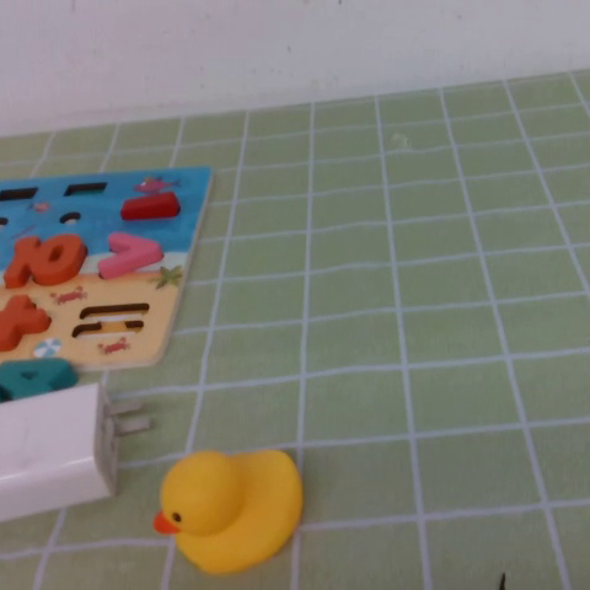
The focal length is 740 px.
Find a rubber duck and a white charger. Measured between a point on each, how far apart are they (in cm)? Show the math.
Rubber duck: pixel (231, 507), depth ≈ 24.2 cm
White charger: pixel (47, 454), depth ≈ 26.4 cm
Offset across the image ≈ 7.0 cm
Depth offset = 26.4 - 24.2 = 2.2 cm
Straight-line distance = √(offset across the image² + depth offset²) = √(7.0² + 2.2²) = 7.3 cm
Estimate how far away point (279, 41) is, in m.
0.455
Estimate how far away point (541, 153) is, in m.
0.419
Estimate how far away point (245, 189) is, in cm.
41.7
